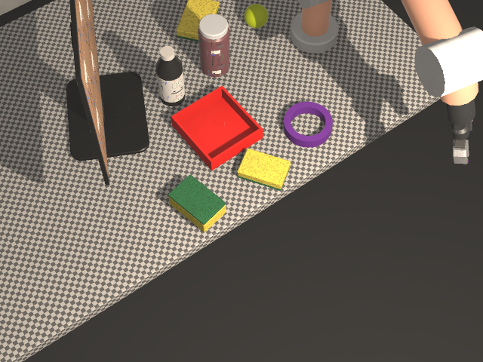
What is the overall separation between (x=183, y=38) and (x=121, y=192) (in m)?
0.43

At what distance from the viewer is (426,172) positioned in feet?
9.21

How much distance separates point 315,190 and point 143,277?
1216mm

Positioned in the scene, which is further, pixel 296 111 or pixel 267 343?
pixel 267 343

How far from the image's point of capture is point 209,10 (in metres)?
1.97

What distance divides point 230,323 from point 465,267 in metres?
0.76

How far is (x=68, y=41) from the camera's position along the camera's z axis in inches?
77.16

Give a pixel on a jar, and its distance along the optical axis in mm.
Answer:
(214, 45), 1802 mm

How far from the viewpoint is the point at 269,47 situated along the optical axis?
194.7cm

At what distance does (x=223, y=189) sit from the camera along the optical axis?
1751mm

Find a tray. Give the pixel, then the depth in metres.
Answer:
(216, 127), 1.828 metres

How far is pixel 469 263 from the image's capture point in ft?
8.64

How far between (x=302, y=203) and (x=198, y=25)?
0.96 meters

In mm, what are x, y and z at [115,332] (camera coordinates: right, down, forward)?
(-379, 456, 2519)

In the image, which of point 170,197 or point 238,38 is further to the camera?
point 238,38

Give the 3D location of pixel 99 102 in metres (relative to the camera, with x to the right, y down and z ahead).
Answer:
(-0.274, -0.152, 1.611)

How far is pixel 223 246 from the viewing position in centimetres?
266.5

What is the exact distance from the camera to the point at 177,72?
1.77 metres

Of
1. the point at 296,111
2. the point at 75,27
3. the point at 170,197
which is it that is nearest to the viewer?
the point at 75,27
